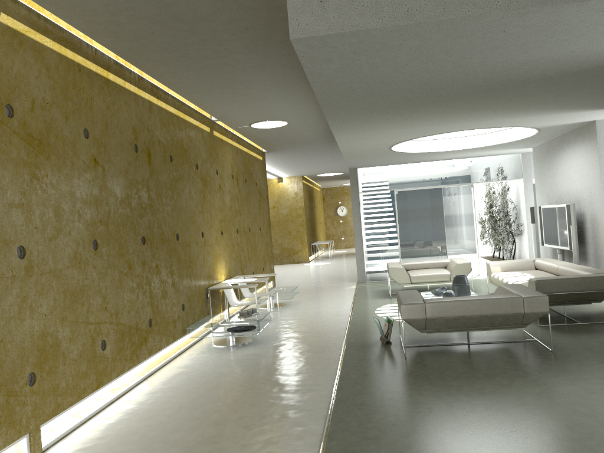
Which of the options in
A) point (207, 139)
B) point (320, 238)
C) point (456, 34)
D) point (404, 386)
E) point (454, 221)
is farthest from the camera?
point (320, 238)

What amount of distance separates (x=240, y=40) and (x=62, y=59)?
5.29ft

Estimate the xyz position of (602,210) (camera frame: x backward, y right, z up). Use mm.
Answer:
(-7916, 4548, 237)

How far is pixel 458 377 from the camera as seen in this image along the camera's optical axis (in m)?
4.71

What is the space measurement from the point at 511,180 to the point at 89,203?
9.88m

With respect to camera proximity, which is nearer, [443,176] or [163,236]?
[163,236]

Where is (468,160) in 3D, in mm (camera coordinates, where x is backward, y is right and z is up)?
(-11998, 3809, 1522)

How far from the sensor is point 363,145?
28.5 feet

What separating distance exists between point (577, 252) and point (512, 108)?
10.3 ft

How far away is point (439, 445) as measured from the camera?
337 centimetres

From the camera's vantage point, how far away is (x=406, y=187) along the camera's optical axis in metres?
12.2

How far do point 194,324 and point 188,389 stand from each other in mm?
1811

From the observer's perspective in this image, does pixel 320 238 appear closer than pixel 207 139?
No

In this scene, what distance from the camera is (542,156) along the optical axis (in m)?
10.4

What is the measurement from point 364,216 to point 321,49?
8.82 meters

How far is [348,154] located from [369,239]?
324 centimetres

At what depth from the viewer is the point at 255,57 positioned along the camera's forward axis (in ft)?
18.3

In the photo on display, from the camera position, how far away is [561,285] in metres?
6.39

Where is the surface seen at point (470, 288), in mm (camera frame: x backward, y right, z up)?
(-9987, 3226, -1188)

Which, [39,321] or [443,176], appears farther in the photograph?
[443,176]

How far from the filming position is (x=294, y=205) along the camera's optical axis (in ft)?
64.8

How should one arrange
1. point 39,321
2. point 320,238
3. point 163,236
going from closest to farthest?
point 39,321 < point 163,236 < point 320,238

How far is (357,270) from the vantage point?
12.4 meters
